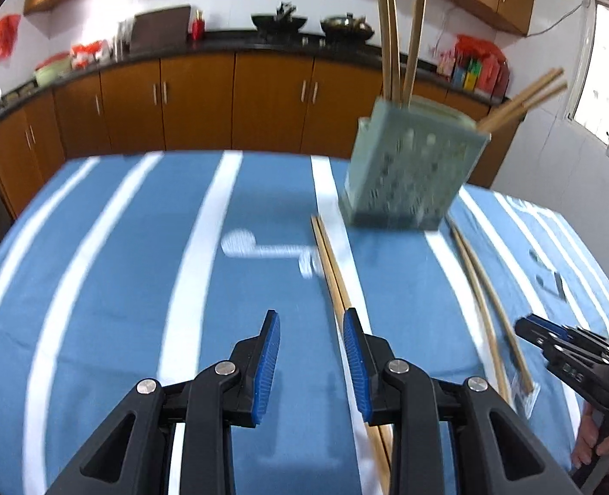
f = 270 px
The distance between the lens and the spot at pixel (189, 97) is 107.9 cm.
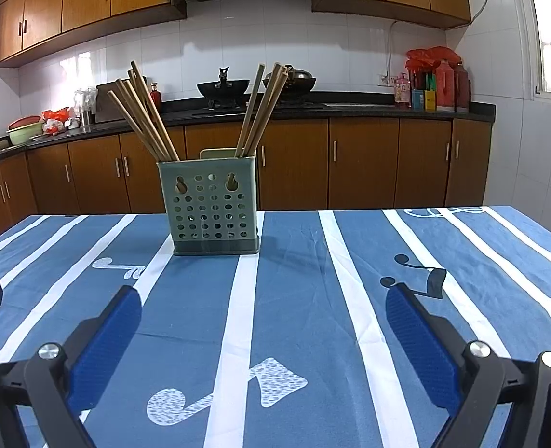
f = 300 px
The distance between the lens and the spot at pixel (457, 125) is 148.3 cm.
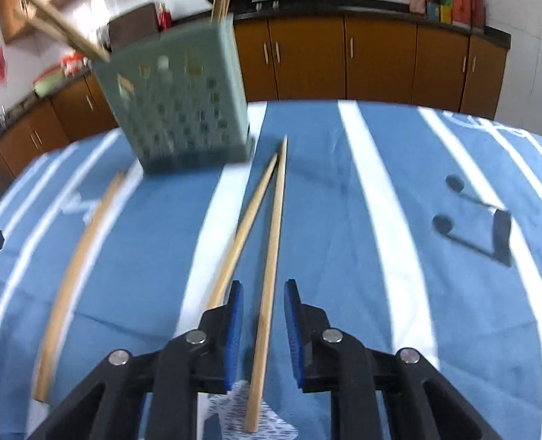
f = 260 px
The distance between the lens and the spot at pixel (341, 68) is 113.2 cm.
